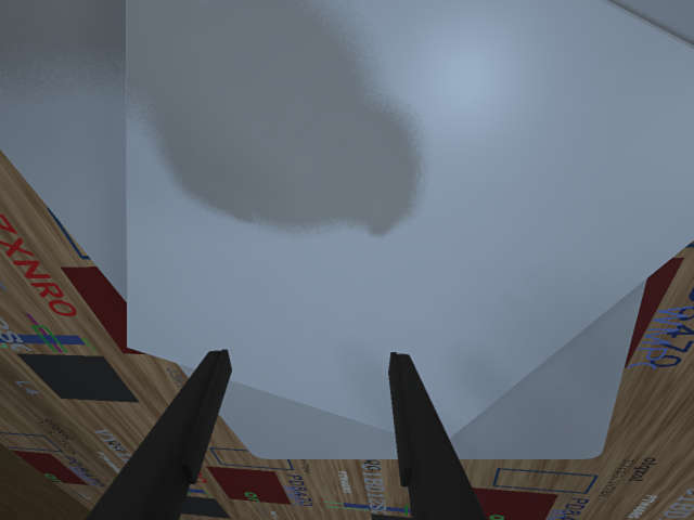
Assess if the box located at [396, 187] is at a larger distance from the camera than pixel [75, 309]. Format: JSON
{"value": false}
Camera-wise, pixel [185, 284] or pixel [619, 100], which is closer? Format: JSON
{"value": "pixel [619, 100]"}
dist the box located at [396, 187] to pixel [619, 100]? Answer in centimeters. Format: JSON
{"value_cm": 7.9}
If you measured straight from pixel [75, 309] to pixel [387, 258] with a ruler, what would you get? Answer in centimeters. Format: JSON
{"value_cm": 23.9}
How far does pixel [683, 120] lie from the point of view of this shot? Answer in centimeters. Format: JSON
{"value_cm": 12.5}
From where the camera is, is pixel [245, 334] the more distant one compared to pixel [387, 258]? Format: JSON
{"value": true}
Let me know the depth of pixel [182, 99]. Answer in centimeters. Format: JSON
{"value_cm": 14.1}
